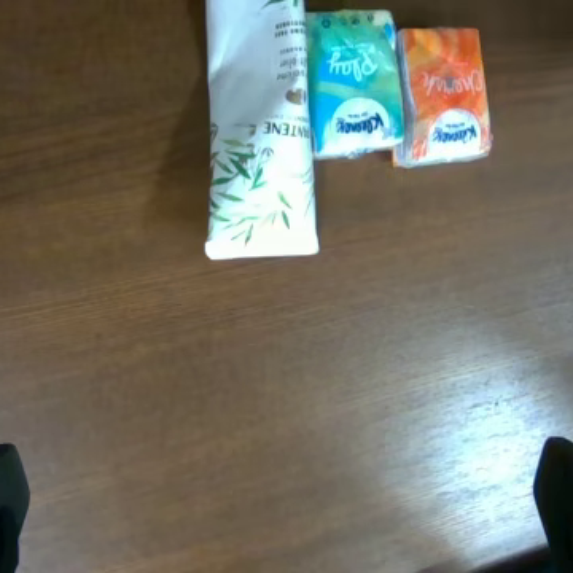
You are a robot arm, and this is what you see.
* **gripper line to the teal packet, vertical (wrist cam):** Up by 3.9 centimetres.
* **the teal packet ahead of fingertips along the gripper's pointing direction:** 22.5 centimetres.
